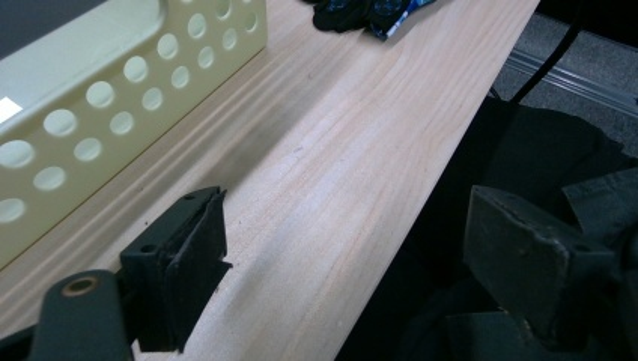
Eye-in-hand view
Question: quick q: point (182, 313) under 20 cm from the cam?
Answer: Yes.

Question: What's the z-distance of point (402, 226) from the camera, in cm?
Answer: In camera coordinates, point (402, 226) has a depth of 13.3 cm.

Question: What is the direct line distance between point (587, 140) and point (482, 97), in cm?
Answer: The distance separating point (587, 140) and point (482, 97) is roughly 19.3 cm.

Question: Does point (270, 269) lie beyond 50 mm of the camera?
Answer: Yes.

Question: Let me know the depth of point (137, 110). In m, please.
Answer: Point (137, 110) sits 0.127 m from the camera.

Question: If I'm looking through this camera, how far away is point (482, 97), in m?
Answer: Along the camera's viewing axis, point (482, 97) is 0.168 m out.

